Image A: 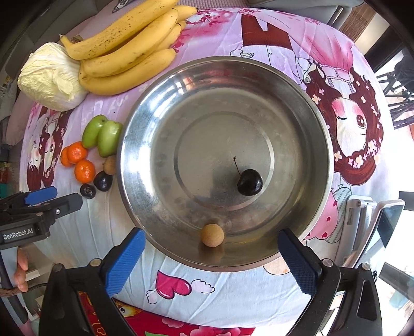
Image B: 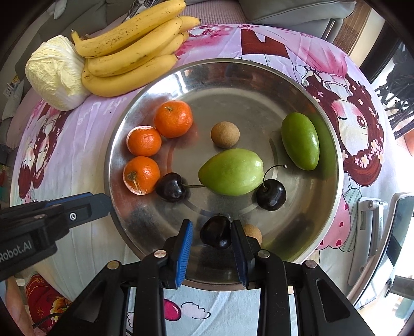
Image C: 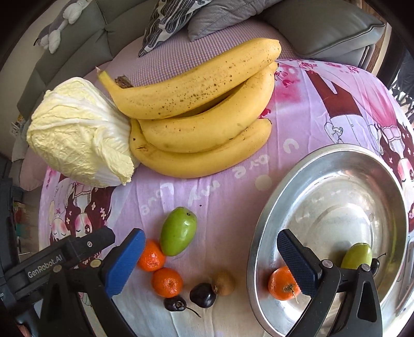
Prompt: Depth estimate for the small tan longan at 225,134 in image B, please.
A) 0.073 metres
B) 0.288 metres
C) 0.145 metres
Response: C) 0.145 metres

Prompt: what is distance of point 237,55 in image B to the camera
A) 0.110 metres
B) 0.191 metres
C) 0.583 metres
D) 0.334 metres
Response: B) 0.191 metres

